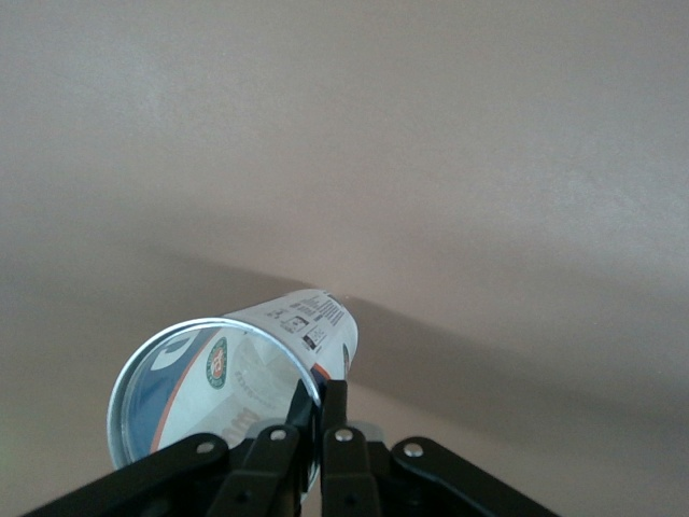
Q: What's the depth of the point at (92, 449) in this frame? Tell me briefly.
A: Approximately 0.413 meters.
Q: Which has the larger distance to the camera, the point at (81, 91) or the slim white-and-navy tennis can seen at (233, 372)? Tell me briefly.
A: I'd go with the point at (81, 91).
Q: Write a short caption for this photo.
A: A black robotic gripper holds a clear container with a printed label above a plain beige surface.
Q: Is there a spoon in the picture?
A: No, there isn't.
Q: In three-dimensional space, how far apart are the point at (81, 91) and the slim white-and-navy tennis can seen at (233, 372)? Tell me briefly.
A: Around 0.310 meters.
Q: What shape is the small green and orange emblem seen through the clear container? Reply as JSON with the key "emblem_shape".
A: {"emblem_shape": "oval"}
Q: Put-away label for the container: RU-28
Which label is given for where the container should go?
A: RU-28
